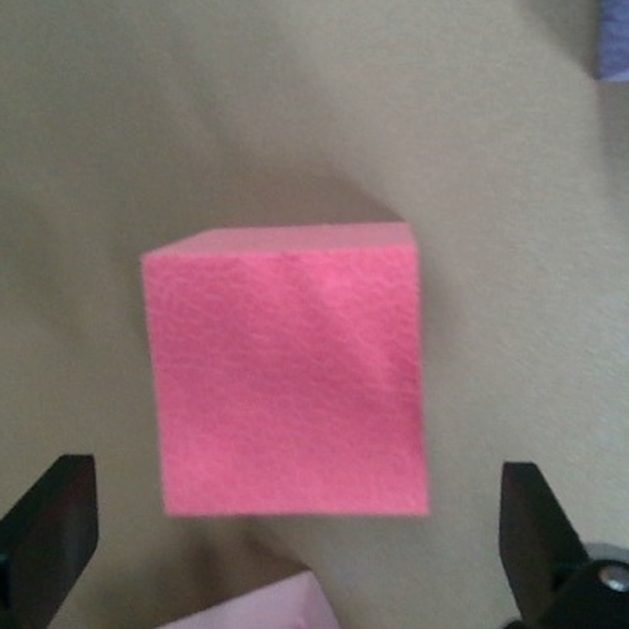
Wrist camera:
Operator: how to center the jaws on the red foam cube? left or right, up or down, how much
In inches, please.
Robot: 0.1 in to the left and 1.4 in up
